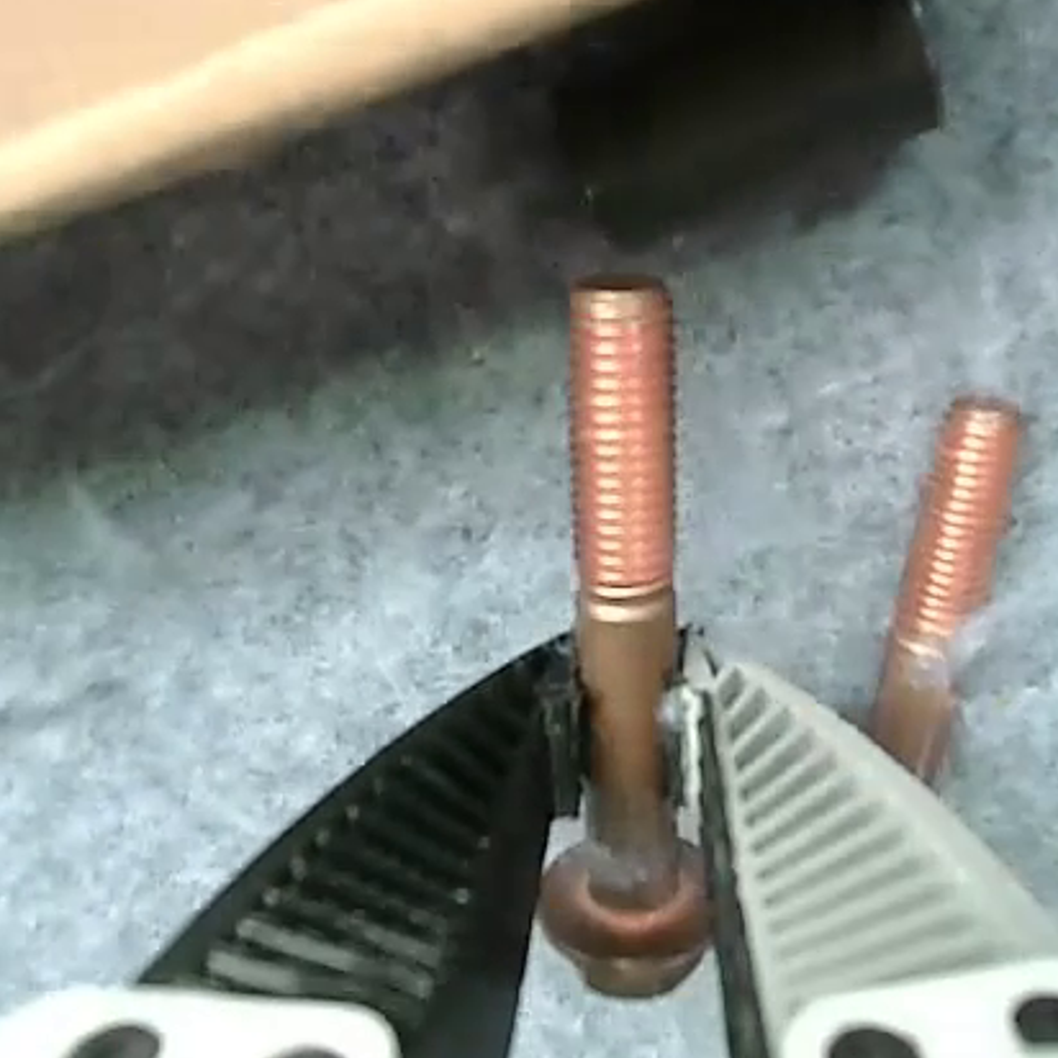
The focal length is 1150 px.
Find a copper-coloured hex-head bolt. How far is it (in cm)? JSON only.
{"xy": [964, 517], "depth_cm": 13.3}
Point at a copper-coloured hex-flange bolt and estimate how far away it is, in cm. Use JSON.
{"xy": [627, 907], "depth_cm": 12.4}
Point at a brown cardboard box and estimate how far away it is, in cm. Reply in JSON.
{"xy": [55, 47], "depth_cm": 11.8}
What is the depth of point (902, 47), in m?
0.106
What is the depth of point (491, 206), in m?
0.127
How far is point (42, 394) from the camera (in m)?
0.139
